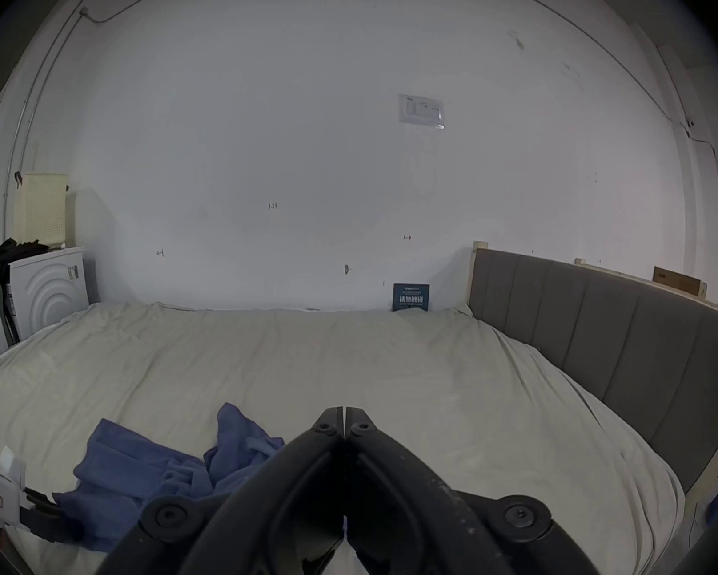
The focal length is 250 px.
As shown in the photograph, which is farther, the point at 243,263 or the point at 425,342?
the point at 243,263

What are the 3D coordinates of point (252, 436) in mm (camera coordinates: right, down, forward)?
(-169, 237, 333)

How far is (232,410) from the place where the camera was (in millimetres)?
389

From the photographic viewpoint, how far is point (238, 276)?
111.6 cm

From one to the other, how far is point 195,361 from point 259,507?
678 mm

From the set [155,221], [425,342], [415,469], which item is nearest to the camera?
[415,469]

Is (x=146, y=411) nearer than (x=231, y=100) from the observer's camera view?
Yes

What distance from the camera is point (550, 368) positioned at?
507mm

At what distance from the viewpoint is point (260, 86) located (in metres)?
0.928

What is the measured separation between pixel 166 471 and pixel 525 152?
1.815 metres

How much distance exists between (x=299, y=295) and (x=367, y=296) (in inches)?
12.64

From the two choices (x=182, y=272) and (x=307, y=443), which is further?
(x=182, y=272)

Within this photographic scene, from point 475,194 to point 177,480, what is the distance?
1441 millimetres

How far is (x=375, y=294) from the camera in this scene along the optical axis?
1.186 m

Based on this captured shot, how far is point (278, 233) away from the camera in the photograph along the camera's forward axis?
1096 mm

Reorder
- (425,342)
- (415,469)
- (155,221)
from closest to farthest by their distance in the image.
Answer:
(415,469) → (425,342) → (155,221)

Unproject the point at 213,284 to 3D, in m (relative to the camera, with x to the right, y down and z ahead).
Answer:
(-0.717, -0.021, 1.111)

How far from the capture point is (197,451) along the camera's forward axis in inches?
11.63

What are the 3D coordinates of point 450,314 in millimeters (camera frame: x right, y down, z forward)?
(404, 116, 1070)

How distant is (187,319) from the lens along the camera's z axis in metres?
0.869

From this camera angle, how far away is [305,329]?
859mm

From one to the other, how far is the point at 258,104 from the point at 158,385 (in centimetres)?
122.8

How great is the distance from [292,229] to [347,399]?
0.833 m
